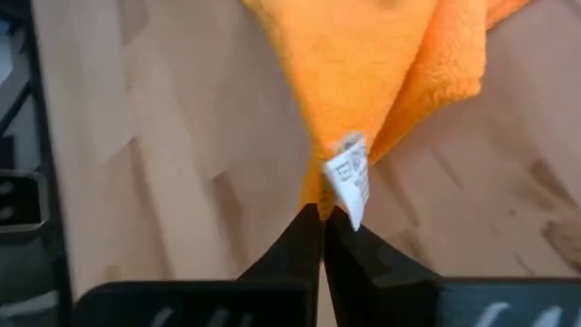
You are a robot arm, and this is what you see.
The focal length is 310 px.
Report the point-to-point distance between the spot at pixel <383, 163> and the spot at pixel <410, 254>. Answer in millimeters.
36 mm
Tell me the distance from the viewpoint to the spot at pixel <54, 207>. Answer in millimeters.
222 mm
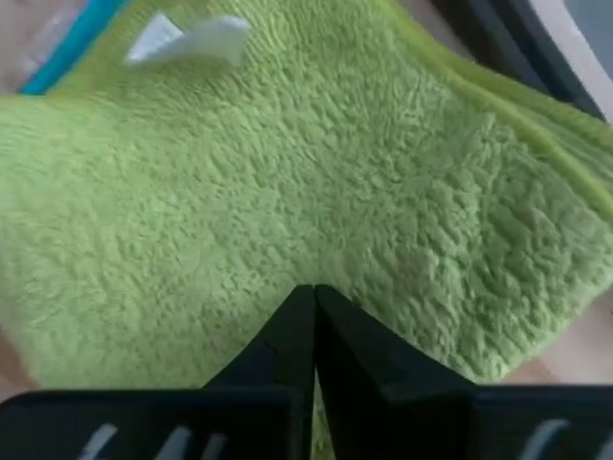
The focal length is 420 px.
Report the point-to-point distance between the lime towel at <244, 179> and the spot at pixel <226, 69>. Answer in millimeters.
36 mm
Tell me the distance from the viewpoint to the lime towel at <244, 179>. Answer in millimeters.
128 mm
